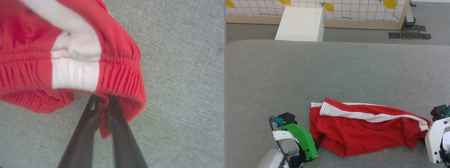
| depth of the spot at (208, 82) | 10.9 centimetres |
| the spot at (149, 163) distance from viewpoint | 11.8 centimetres |
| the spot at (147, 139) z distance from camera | 11.4 centimetres |
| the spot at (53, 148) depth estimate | 11.6 centimetres |
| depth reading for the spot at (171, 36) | 10.3 centimetres |
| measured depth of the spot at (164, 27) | 10.3 centimetres |
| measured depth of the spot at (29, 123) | 11.2 centimetres |
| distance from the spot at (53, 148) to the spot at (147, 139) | 8.8 centimetres |
